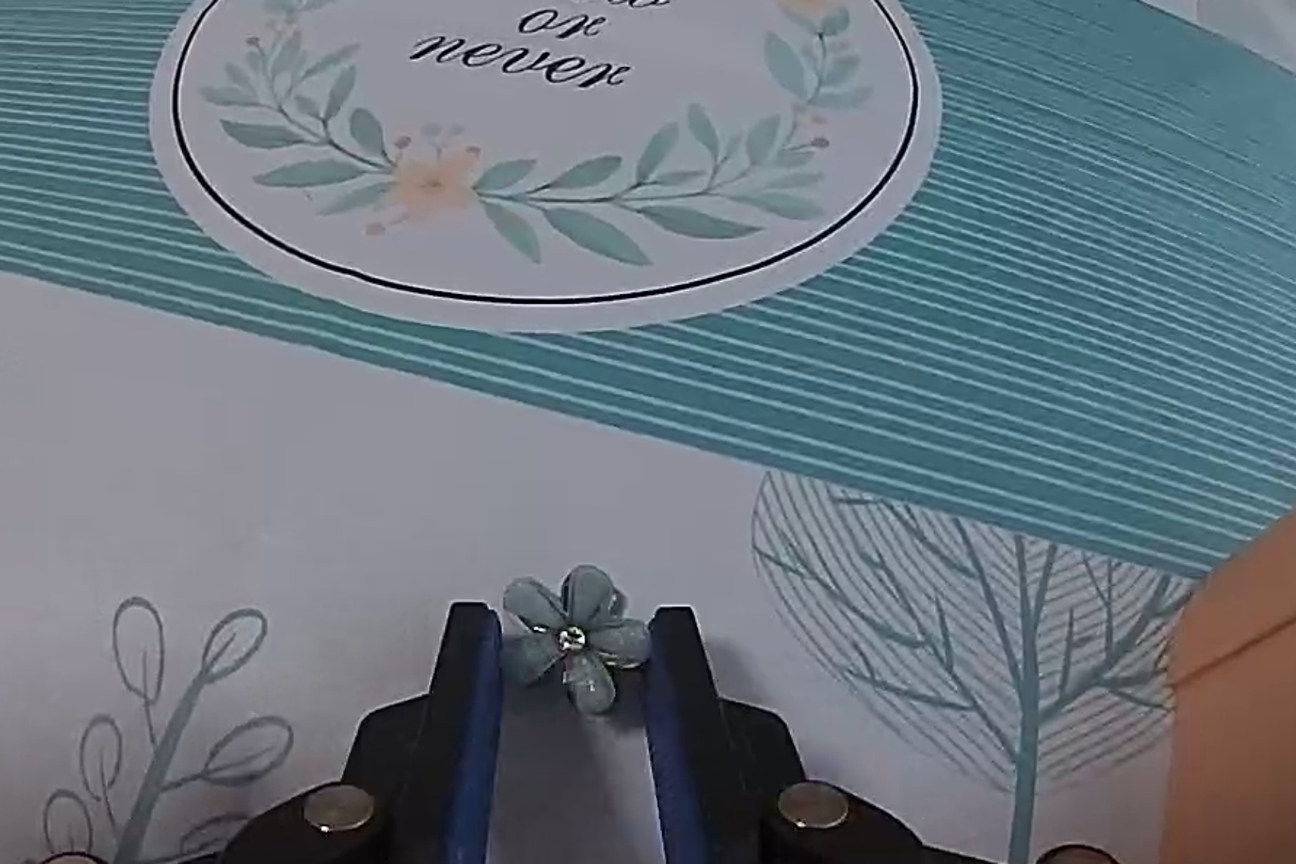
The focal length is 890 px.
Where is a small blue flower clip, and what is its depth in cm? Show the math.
Pixel: (575, 656)
Edge pixels: (576, 568), (576, 706)
Size in pixels = 706 − 568 = 138 px
Real size ≈ 2.0 cm
Distance from the camera = focal length × real size ÷ size in pixels = 890 × 2.0 ÷ 138 = 12.9 cm
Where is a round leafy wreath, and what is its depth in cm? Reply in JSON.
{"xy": [546, 86], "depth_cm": 20.0}
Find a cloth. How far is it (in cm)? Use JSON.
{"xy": [1037, 181], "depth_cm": 19.0}
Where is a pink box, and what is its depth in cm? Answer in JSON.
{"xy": [1256, 733], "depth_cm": 9.7}
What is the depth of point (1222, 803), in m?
0.100
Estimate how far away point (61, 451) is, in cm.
14.7
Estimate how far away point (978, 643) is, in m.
0.132
